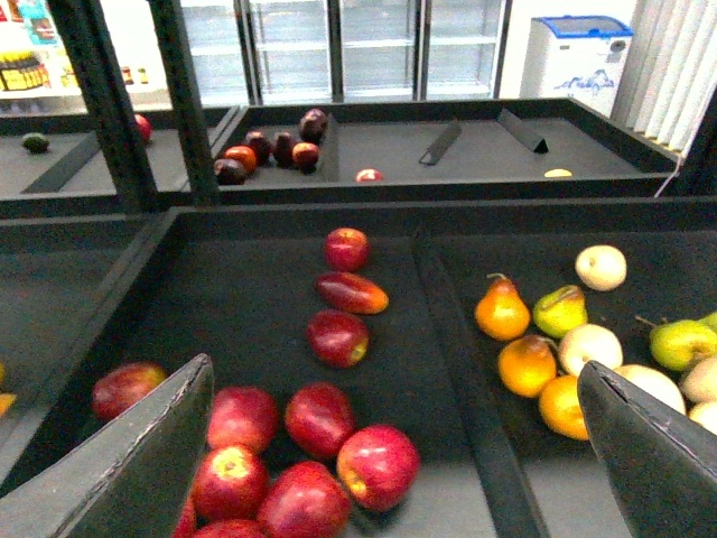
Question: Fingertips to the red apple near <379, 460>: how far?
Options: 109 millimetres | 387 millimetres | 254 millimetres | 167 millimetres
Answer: 387 millimetres

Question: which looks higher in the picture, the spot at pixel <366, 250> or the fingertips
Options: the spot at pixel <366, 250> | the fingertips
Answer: the spot at pixel <366, 250>

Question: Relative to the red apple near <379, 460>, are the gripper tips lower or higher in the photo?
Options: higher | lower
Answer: higher

